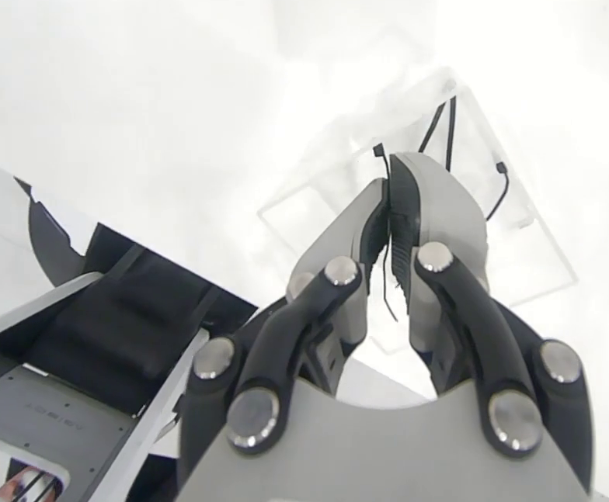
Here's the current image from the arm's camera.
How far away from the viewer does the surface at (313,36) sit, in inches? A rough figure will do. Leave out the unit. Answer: 5
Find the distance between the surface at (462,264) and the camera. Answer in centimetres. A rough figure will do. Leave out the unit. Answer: 8
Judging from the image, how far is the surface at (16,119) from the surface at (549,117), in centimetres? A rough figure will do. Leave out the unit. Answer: 26
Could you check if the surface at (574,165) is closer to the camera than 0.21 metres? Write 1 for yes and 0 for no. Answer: 1
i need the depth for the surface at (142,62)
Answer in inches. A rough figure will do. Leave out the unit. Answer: 7
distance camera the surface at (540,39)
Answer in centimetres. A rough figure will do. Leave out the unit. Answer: 10
